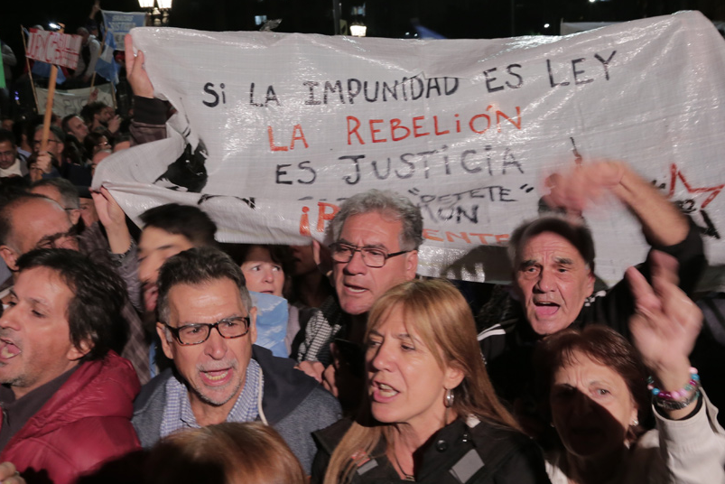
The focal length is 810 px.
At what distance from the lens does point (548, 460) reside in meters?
2.66

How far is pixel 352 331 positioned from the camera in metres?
3.54

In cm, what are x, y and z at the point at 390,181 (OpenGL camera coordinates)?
(14, 31, -406)

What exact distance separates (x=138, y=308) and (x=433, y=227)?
1.50 meters

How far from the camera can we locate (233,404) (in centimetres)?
296

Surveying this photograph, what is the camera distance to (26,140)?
11.1m

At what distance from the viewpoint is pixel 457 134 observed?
160 inches

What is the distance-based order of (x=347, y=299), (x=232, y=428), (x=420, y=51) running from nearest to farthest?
(x=232, y=428) → (x=347, y=299) → (x=420, y=51)

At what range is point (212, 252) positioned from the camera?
9.99 feet

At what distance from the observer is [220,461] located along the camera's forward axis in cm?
197

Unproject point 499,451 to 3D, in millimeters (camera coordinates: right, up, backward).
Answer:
(414, -633, -2413)

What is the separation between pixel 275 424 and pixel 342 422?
0.99 ft

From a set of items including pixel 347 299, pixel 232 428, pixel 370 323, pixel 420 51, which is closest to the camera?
pixel 232 428

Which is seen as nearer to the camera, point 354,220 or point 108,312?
point 108,312

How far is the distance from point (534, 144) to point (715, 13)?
69568mm

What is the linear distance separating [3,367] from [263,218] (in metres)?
1.55

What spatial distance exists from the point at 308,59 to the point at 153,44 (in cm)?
81

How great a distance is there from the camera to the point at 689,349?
1.93 m

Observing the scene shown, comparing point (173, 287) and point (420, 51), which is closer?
point (173, 287)

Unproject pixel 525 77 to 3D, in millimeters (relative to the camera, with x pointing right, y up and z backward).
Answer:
(812, 818, -3979)

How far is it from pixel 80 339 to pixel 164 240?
1.00 meters

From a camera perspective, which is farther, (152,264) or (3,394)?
(152,264)

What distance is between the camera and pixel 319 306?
422 centimetres
